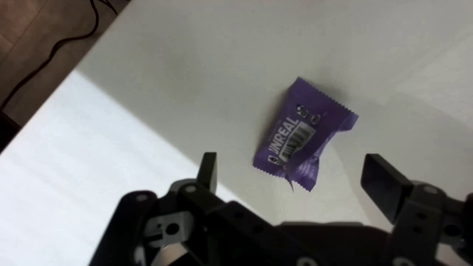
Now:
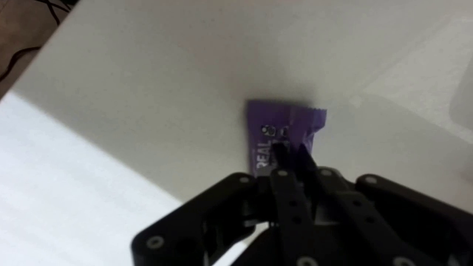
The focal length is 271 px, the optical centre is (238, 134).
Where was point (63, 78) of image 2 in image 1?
[121, 60]
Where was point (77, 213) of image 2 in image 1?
[118, 185]
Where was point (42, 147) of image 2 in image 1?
[96, 121]
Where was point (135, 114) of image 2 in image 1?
[180, 97]
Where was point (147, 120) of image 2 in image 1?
[189, 104]
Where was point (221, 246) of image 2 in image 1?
on the gripper
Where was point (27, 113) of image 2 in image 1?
[87, 90]
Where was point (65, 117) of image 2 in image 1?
[118, 96]
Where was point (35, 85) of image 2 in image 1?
[97, 65]
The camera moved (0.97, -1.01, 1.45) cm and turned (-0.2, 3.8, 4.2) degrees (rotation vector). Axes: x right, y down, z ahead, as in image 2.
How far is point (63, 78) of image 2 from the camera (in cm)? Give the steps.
Match in image 1: (121, 60)
Lens distortion: small
Without the rotation = (121, 60) rotated by (0.2, -3.8, -4.2) degrees = (94, 66)
Disparity in x = 94 - 63 = 31 px
Pixels from centre = 94 - 238 = -144 px
Depth = (focal length * move right - pixels from centre * move ahead) / disparity = (271 * 0.97 - (-144) * 1.45) / 31 = (262.87 - (-208.8)) / 31 = 471.67 / 31 = 15.2 cm
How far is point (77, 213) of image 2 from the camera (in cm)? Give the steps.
Match in image 1: (118, 185)
Lens distortion: small
Without the rotation = (118, 185) rotated by (0.2, -3.8, -4.2) degrees = (100, 195)
Disparity in x = 100 - 77 = 23 px
Pixels from centre = 100 - 238 = -138 px
Depth = (focal length * move right - pixels from centre * move ahead) / disparity = (271 * 0.97 - (-138) * 1.45) / 23 = (262.87 - (-200.1)) / 23 = 462.97 / 23 = 20.1 cm
